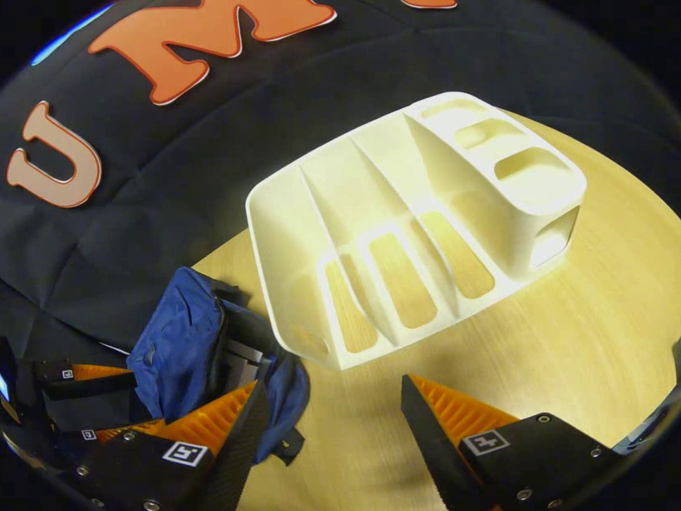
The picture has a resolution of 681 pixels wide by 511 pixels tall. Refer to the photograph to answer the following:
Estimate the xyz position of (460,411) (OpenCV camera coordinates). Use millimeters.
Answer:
(55, 77, 92)

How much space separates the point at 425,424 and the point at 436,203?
38.7 cm

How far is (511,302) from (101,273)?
0.745 metres

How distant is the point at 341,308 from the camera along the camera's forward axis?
1.328 ft

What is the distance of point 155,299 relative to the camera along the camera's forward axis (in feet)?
1.780

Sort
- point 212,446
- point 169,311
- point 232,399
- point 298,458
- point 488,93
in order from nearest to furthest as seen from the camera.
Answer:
1. point 212,446
2. point 232,399
3. point 298,458
4. point 169,311
5. point 488,93

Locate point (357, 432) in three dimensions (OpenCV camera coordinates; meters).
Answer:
(0.027, 0.262, 0.282)

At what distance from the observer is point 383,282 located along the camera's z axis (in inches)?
15.19

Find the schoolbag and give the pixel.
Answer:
[180,356]

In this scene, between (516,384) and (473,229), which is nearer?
(516,384)

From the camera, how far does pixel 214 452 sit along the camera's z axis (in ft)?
0.213

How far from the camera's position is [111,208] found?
37.7 cm

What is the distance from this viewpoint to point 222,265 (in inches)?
23.26

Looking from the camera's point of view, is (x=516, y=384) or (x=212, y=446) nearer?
(x=212, y=446)

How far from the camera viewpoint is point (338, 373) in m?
0.347

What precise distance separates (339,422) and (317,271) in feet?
0.895

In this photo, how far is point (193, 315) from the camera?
33.7 cm

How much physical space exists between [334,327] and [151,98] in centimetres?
51.0
